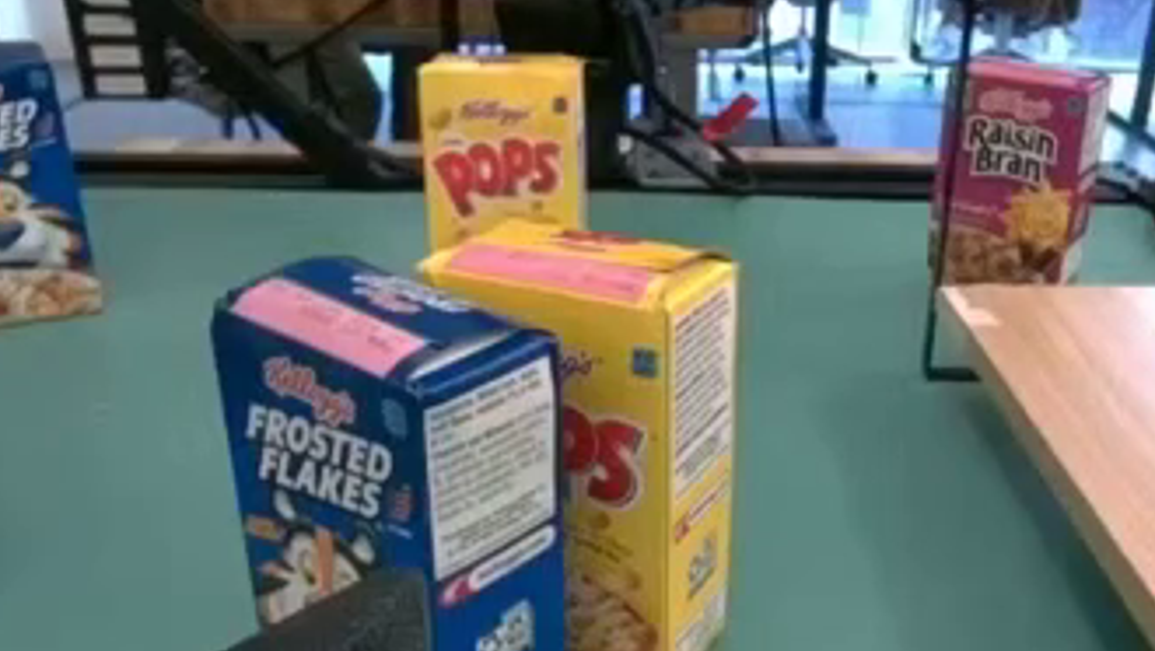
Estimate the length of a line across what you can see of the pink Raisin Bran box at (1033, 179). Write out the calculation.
True size ≈ 8.0 cm
Edges: (938, 164), (1090, 188)
Size in pixels = √((1090 − 938)² + (188 − 164)²) = 154 px
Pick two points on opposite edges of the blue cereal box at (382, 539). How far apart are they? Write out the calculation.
True size ≈ 7.8 cm
Edges: (246, 547), (557, 531)
Size in pixels = √((557 − 246)² + (547 − 531)²) = 311 px
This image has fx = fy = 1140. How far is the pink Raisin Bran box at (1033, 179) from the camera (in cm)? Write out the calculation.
Distance from the camera = focal length × true size / size in pixels = 1140 × 8.0 / 154 = 59.2 cm
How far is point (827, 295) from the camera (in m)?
0.614
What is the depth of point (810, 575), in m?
0.378
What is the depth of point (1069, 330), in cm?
46.9
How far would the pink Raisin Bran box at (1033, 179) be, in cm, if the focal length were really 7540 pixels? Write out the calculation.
Distance from the camera = focal length × true size / size in pixels = 7540 × 8.0 / 154 = 391.7 cm
